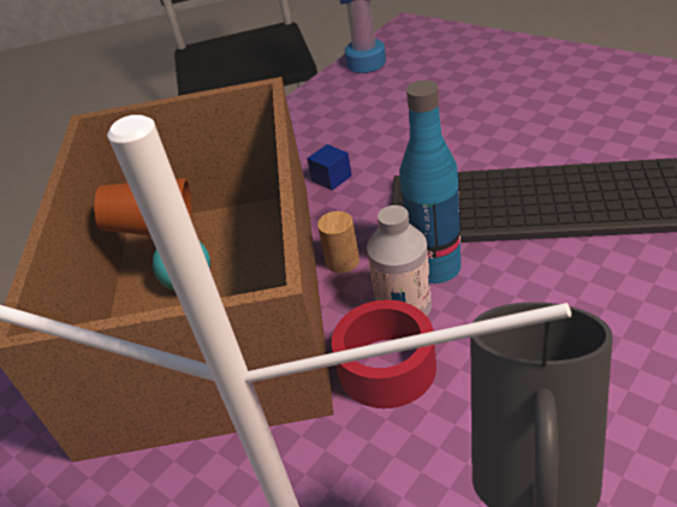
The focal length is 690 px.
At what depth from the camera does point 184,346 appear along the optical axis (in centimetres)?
59.0

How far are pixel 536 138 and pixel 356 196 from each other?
26.9 centimetres

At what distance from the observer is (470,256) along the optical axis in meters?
0.813

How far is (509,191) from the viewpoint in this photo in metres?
0.864

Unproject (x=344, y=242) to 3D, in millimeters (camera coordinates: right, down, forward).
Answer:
(7, -13, 794)

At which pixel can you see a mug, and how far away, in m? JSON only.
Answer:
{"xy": [512, 416], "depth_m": 0.333}

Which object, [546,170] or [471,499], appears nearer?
[471,499]

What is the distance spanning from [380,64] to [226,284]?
537 millimetres

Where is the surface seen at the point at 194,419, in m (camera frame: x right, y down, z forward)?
(-0.137, 0.158, 0.657)

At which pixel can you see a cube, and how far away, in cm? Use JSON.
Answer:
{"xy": [330, 167], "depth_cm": 92.6}

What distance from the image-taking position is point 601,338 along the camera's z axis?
1.145ft

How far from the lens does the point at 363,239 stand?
0.864 m

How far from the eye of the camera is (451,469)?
61.3 centimetres

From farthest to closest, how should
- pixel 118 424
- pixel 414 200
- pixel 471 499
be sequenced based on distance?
pixel 414 200 > pixel 118 424 > pixel 471 499

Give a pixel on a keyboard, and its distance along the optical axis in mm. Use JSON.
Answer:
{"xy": [574, 201], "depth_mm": 833}

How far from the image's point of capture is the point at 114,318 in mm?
574

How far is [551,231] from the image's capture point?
806 mm

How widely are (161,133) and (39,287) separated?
0.288m

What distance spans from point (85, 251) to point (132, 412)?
0.748 feet

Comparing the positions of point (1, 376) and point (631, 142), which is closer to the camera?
point (1, 376)

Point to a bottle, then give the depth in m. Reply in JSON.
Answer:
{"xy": [399, 261], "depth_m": 0.687}
